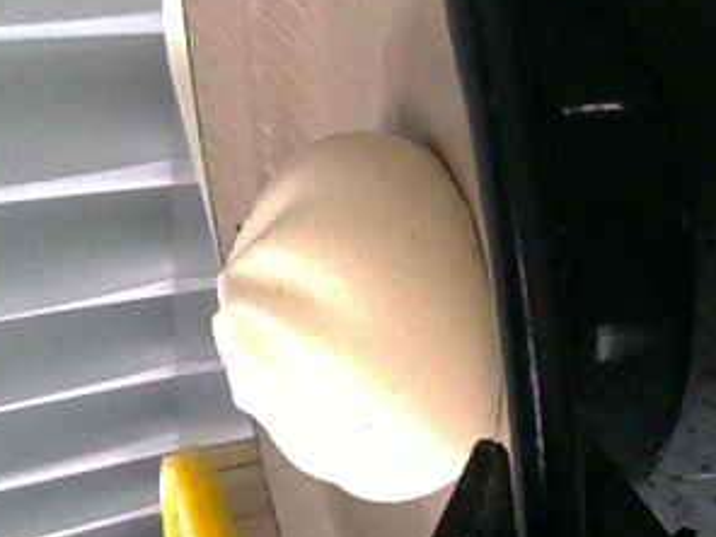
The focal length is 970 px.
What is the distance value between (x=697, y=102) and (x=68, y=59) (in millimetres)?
695

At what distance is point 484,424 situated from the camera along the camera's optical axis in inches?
5.29

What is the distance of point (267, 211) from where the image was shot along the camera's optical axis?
15.6 cm

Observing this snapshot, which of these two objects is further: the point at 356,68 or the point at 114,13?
the point at 114,13

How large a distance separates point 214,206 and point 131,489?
101.3 cm

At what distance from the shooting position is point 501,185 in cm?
7.1

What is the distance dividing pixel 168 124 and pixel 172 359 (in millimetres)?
324

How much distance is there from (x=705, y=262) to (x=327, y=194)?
5.8 centimetres

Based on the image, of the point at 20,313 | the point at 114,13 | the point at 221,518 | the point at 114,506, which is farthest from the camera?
the point at 114,506

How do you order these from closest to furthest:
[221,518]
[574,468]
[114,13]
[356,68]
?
[574,468]
[356,68]
[221,518]
[114,13]

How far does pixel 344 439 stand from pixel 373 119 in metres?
0.072

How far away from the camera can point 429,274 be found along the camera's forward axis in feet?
0.448

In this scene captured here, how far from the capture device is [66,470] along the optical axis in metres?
1.124

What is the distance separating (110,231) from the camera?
34.49 inches

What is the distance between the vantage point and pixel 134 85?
0.783 m

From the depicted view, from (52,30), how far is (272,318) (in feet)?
1.961

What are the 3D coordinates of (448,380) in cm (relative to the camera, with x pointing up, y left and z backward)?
(-1.6, -1.3, -13.5)

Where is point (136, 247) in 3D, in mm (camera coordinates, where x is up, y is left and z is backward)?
(19, 200, -895)

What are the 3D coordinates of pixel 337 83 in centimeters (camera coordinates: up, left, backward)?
(3.9, 0.4, -20.4)

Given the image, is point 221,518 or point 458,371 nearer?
point 458,371

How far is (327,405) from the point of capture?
0.461ft

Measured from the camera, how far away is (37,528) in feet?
3.933

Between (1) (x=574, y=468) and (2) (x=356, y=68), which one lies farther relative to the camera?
(2) (x=356, y=68)
